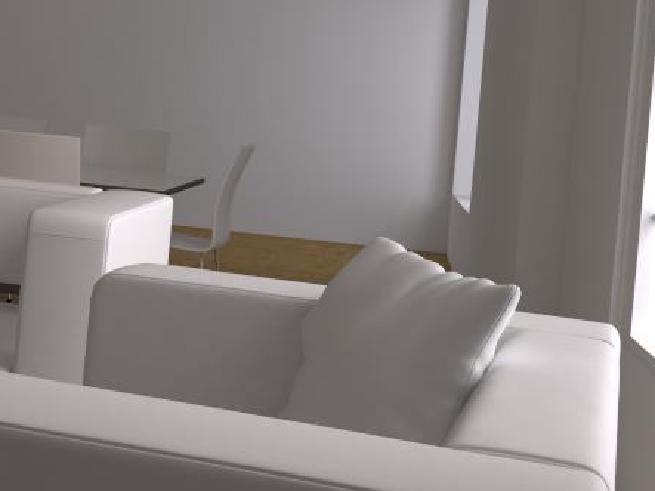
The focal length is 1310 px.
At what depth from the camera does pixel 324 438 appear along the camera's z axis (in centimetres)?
112

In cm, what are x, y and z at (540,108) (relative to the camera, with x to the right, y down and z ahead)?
(88, -57, 555)

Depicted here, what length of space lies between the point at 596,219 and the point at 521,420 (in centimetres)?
359

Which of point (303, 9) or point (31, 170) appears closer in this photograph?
point (31, 170)

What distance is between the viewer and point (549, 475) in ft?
3.57

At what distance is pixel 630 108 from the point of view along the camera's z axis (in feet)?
13.4

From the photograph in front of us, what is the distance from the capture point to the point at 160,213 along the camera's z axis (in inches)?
130

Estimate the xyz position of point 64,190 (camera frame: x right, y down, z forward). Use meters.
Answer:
(-0.68, -0.14, 3.37)

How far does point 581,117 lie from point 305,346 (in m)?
3.64

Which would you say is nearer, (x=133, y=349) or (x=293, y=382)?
(x=293, y=382)

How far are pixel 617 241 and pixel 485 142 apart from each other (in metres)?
3.78

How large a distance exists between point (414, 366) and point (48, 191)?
197cm

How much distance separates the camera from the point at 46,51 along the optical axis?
1139 cm

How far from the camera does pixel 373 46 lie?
11.3 m

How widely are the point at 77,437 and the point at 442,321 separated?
65 cm

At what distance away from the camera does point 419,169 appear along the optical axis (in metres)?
11.3

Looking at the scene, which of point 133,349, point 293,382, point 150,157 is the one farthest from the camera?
point 150,157

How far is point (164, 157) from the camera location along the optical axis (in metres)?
6.98

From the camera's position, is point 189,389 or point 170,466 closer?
point 170,466

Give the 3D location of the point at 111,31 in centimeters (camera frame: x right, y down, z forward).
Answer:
(-190, -188, 1135)

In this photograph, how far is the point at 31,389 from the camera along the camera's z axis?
3.83ft

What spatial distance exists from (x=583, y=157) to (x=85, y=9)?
7119 millimetres

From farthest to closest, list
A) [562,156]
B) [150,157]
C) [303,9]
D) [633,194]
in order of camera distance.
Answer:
[303,9] > [150,157] > [562,156] > [633,194]
